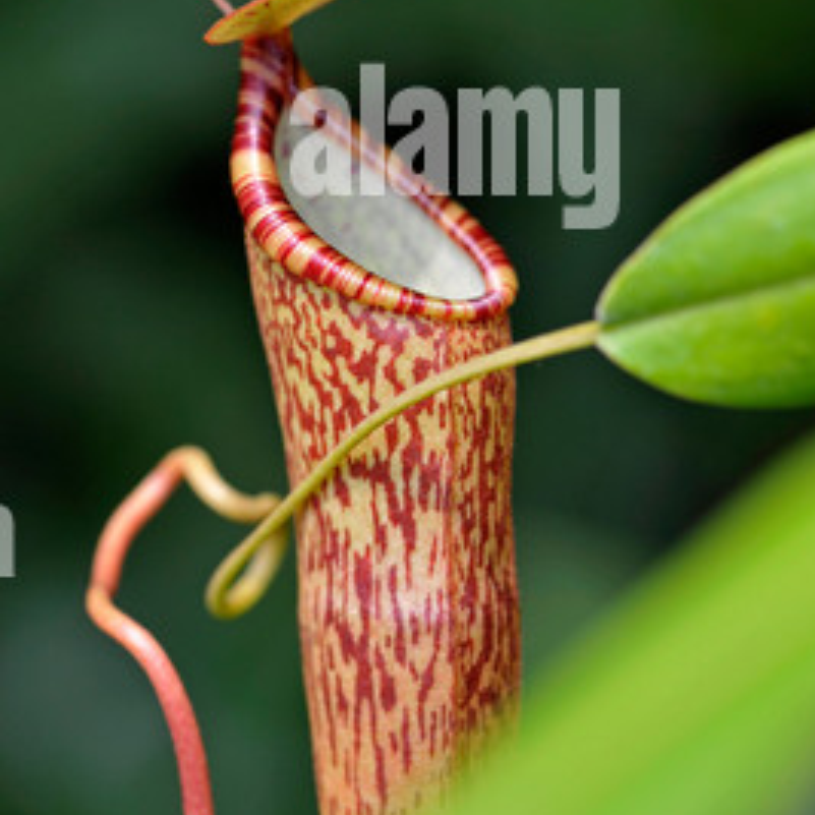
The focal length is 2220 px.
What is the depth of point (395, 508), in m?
0.341
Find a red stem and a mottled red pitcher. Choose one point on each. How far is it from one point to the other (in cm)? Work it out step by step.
Red stem: at (148, 645), depth ~ 36.0 cm
Mottled red pitcher: at (404, 480), depth ~ 34.1 cm
Gap in the image plane ~ 5.1 cm
Depth gap = 36.0 - 34.1 = 1.9 cm
Straight-line distance = sqrt(gap in the image plane**2 + depth gap**2) = sqrt(5.1**2 + 1.9**2) = 5.4 cm
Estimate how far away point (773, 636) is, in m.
0.210
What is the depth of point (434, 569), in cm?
34.3
